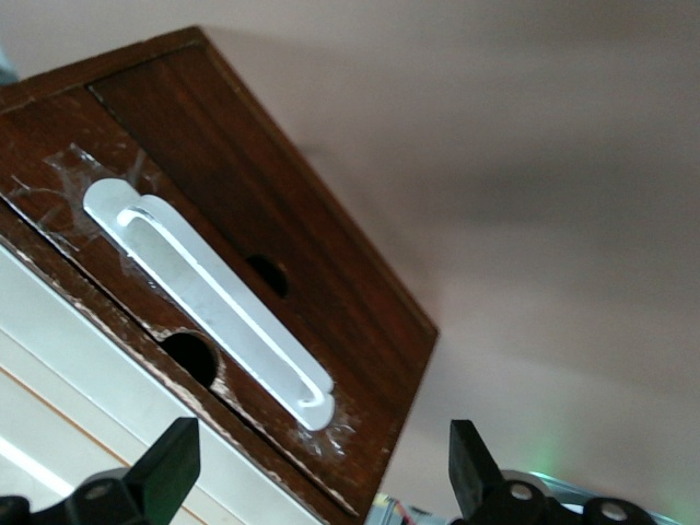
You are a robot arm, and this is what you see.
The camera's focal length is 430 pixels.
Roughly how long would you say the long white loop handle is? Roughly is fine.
21 cm

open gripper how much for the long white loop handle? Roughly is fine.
4 cm

